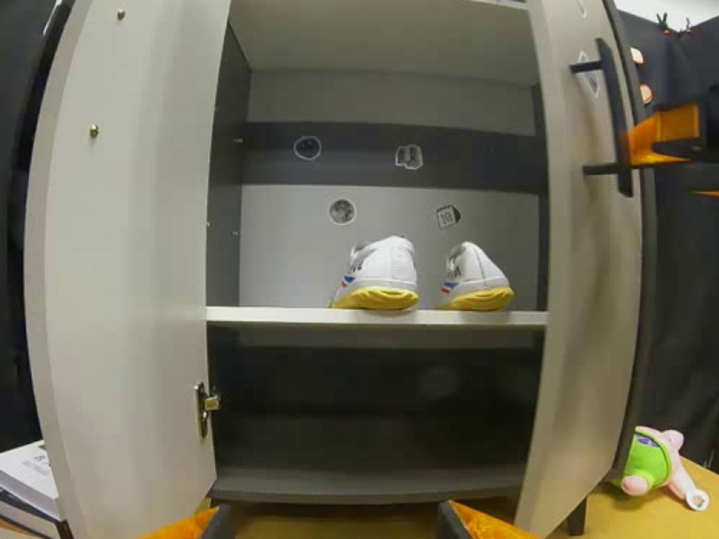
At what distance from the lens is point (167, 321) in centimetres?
34.6

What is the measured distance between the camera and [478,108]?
2.305 ft

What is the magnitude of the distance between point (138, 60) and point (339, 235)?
47.0 centimetres

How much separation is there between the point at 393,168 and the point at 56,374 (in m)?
0.602

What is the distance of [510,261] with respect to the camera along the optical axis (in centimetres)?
71.1

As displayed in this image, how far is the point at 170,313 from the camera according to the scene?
35.3 centimetres

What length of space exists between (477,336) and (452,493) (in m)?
0.304

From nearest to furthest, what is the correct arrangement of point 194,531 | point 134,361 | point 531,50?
point 194,531
point 134,361
point 531,50

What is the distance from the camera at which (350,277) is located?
46.7 centimetres

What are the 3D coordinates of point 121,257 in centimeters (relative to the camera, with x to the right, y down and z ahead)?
(-15.1, -1.2, 26.4)

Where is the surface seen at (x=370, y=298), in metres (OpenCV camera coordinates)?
(0.011, 0.031, 0.423)

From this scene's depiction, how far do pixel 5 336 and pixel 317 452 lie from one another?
67.3cm

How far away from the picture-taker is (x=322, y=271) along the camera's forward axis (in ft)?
2.292

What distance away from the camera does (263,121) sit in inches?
27.18

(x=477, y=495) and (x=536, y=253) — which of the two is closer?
(x=477, y=495)

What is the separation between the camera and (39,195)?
18.0 centimetres

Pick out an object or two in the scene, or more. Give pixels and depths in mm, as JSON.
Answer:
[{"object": "shoe cabinet", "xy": [379, 29], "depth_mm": 542}]

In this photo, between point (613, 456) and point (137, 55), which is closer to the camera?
point (137, 55)
